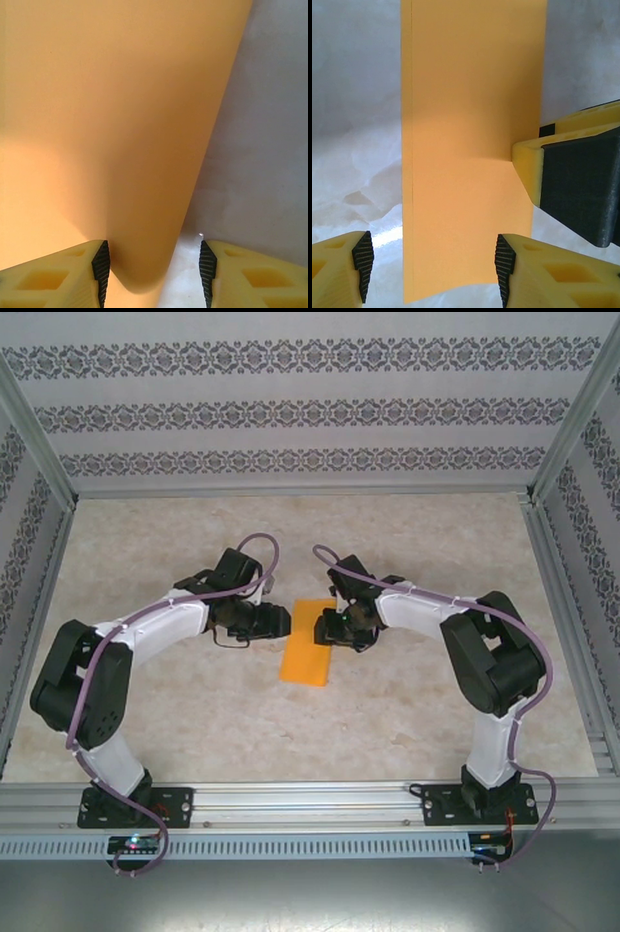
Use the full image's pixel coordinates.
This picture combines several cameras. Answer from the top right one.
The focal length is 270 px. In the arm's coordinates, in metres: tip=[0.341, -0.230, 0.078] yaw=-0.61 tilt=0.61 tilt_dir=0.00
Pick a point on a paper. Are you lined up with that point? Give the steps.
Paper: pixel (470, 120)
Where the gripper would land if it went straight down: (378, 197)
Error right in the picture ≈ 0.061 m
Error up in the picture ≈ 0.043 m
Picture right, in the arm's axes = (cos(yaw), sin(yaw)) = (cos(-0.61), sin(-0.61)) = (0.820, -0.573)
Picture up, in the arm's axes = (-sin(yaw), cos(yaw)) = (0.573, 0.820)
Move = error right × picture right + error up × picture up = 0.061 × (0.820, -0.573) + 0.043 × (0.573, 0.820) = (0.075, 0.000) m
New position = tip + move = (0.341, -0.230) + (0.075, 0.000) = (0.416, -0.230) m
Distance to move = √(0.075² + 0.000²) = 0.075 m
Lined up (within 0.02 m)? 0.075 ≥ 0.02, so no
